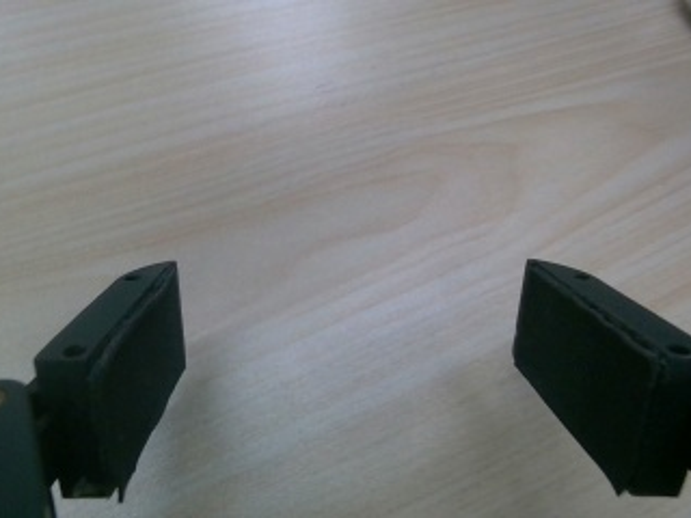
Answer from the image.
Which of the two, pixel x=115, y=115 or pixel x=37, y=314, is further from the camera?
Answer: pixel x=115, y=115
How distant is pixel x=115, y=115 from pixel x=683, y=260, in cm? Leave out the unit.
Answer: 18.0
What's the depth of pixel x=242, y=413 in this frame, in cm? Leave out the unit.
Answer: 11.0
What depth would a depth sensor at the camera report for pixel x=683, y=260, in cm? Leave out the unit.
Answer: 14.5
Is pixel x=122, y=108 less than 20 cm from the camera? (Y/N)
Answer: Y
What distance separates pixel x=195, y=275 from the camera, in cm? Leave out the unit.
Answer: 12.5
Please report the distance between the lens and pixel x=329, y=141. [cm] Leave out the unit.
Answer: 15.2
